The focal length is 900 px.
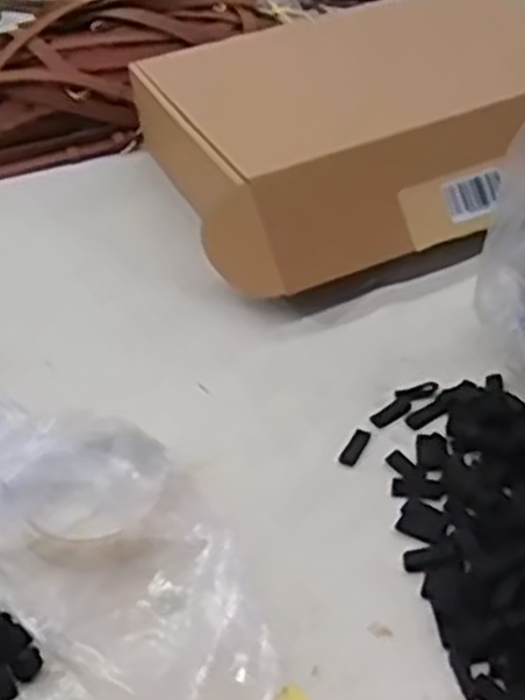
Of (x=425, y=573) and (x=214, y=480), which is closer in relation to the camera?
(x=425, y=573)

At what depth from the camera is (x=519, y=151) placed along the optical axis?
532 millimetres

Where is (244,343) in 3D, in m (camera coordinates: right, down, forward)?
(-0.012, -0.004, 0.607)

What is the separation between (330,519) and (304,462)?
47 millimetres

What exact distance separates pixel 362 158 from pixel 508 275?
139mm

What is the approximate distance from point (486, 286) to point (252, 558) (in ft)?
0.764

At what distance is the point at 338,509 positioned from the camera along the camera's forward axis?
48.2 cm

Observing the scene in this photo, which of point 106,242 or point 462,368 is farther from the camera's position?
point 106,242

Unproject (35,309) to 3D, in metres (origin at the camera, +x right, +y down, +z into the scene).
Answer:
(-0.168, -0.030, 0.674)

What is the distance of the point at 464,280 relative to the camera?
0.585 meters

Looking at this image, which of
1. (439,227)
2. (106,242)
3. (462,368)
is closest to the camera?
(462,368)

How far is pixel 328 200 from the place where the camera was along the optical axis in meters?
0.619

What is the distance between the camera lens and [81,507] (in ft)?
1.322

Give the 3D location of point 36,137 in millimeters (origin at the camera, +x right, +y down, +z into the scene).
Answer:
(-214, -201, 860)

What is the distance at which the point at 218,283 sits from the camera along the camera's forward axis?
2.149 feet

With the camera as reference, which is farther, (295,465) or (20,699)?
(295,465)

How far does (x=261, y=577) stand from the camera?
446 mm

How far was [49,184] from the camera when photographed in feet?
2.747

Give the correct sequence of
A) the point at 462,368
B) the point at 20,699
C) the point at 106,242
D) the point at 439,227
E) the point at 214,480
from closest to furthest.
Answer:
the point at 20,699 → the point at 214,480 → the point at 462,368 → the point at 439,227 → the point at 106,242

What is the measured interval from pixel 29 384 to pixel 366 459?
0.236 metres

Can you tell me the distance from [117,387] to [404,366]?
186 mm

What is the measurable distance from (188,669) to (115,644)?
3.5 cm

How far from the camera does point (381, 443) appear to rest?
51.5 centimetres
